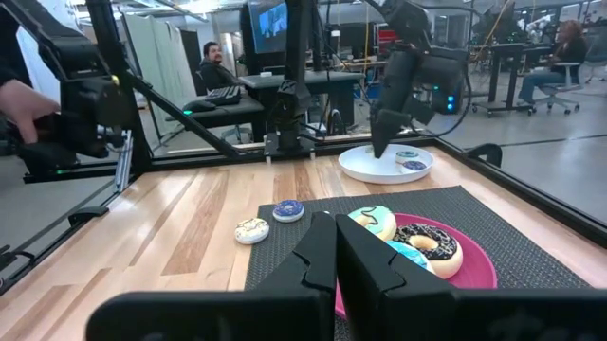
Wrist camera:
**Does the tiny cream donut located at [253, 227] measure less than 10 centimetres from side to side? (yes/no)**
yes

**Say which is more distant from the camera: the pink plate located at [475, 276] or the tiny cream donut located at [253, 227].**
the tiny cream donut

